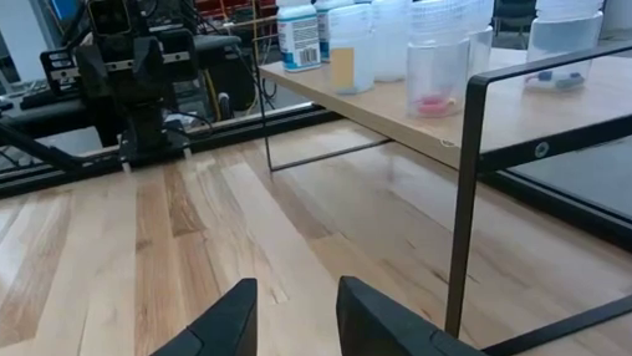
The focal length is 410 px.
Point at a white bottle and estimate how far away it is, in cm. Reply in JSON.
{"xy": [297, 23], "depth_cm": 43.1}
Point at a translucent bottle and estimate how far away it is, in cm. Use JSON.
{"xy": [438, 45], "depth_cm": 23.0}
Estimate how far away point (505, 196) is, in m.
0.445
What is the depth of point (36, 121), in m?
0.999
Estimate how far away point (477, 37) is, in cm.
23.4
